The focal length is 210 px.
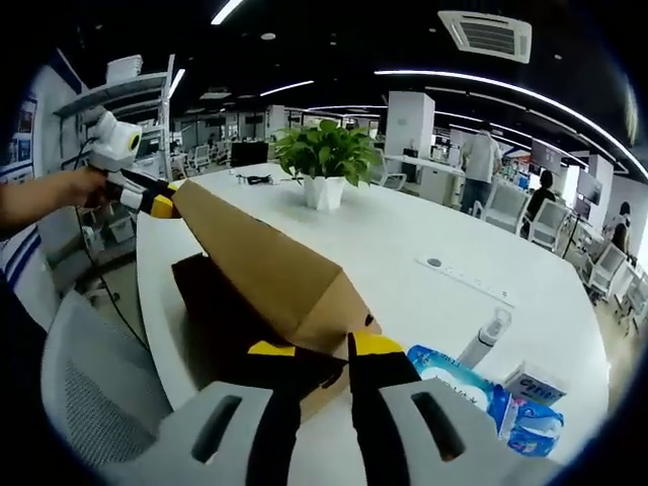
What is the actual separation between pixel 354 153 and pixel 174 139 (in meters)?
6.910

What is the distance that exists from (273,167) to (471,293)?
1.565 meters

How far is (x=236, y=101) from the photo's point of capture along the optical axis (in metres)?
5.542

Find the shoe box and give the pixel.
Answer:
(218, 304)

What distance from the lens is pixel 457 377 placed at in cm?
19.2

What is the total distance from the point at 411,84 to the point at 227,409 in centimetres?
614.5

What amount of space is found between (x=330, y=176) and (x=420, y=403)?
710 millimetres

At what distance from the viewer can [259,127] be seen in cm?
630.9

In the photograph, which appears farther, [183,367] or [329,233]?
[329,233]

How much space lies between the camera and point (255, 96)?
577.0cm

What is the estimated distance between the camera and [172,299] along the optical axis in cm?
33.3

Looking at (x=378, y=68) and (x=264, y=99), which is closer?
(x=378, y=68)

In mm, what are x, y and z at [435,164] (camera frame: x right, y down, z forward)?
(1827, -1236, 3026)

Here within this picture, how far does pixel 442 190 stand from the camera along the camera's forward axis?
278.1cm

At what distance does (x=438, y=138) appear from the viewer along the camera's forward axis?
5.327m

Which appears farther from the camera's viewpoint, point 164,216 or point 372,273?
point 372,273

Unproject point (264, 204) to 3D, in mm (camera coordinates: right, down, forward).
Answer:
(-240, -142, 822)

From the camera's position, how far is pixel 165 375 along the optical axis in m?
0.194
